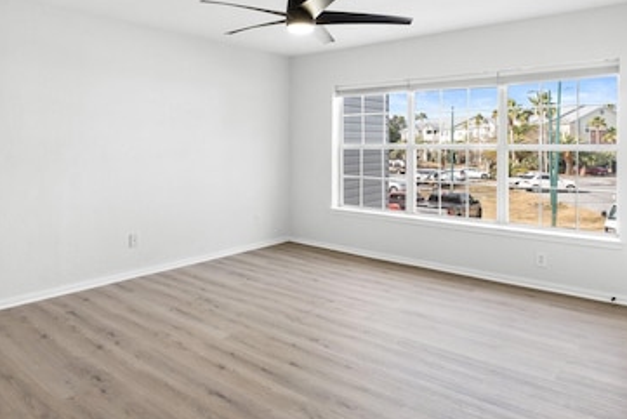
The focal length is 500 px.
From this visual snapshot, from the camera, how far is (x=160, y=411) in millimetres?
2539

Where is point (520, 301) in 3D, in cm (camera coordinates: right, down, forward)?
(168, 73, 454)

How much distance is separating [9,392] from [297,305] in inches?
87.2

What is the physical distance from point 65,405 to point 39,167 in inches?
89.2

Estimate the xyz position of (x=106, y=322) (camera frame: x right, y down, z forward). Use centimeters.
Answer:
(-155, 83, 365)

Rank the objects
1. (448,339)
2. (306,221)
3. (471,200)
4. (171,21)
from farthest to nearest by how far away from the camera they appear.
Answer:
(306,221) → (471,200) → (171,21) → (448,339)

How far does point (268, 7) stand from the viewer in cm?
412

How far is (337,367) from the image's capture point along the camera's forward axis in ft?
10.3

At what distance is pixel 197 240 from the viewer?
18.0 feet

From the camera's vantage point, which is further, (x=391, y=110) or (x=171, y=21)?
(x=391, y=110)

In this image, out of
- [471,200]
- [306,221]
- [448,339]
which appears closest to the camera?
[448,339]

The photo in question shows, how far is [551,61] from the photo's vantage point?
471 cm

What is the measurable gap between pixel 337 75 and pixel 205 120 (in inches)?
68.8

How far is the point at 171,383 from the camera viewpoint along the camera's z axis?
2.82 meters

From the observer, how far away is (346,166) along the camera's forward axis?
6.34 m

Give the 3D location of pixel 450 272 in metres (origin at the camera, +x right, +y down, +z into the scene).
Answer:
(1.35, 0.60, 5.40)

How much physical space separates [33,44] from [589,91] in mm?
4878

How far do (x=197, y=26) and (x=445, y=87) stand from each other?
106 inches

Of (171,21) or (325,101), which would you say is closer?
(171,21)

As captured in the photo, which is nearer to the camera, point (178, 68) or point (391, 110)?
point (178, 68)

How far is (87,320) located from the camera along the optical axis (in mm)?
3660

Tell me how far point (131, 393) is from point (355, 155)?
4.24 m

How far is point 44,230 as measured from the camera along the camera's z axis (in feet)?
13.4
